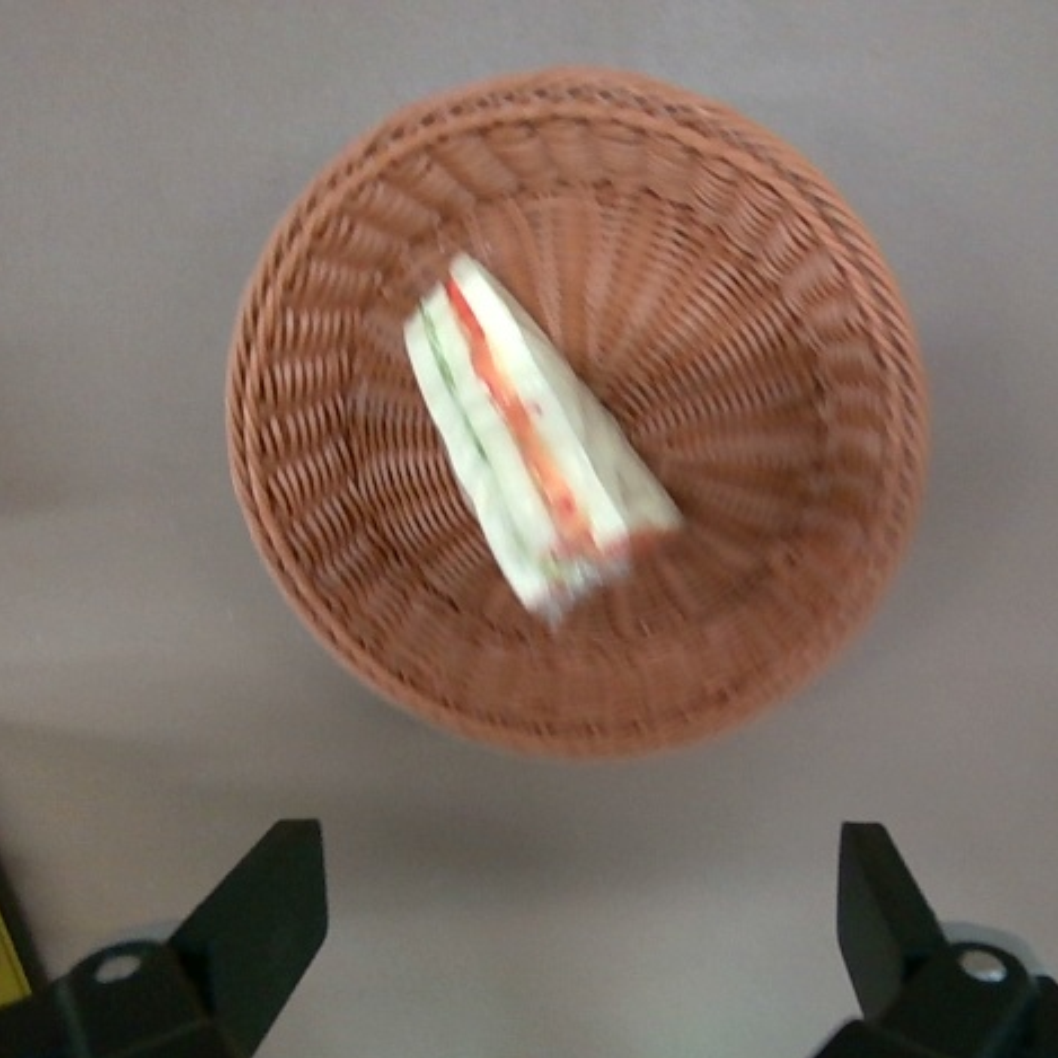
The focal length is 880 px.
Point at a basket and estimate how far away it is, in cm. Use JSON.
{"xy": [806, 610], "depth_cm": 40.8}
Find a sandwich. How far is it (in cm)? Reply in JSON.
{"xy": [531, 441], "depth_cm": 31.9}
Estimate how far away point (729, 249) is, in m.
0.38
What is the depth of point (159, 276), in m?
0.39
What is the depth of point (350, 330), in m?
0.39
